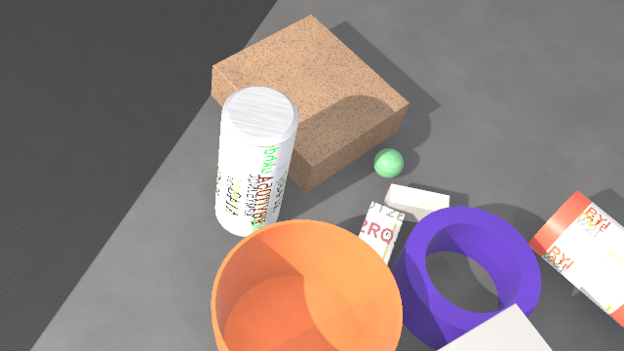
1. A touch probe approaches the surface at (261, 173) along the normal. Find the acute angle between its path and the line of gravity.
90°
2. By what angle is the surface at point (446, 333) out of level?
90°
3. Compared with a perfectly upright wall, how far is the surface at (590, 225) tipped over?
78°
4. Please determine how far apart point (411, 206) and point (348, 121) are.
9 centimetres
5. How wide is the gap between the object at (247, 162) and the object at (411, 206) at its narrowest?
9 centimetres
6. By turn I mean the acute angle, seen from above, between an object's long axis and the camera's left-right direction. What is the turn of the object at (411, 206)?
8°
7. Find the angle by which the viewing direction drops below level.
55°
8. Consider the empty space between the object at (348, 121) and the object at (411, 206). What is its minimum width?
5 centimetres
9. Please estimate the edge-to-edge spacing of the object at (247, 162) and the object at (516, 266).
10 centimetres
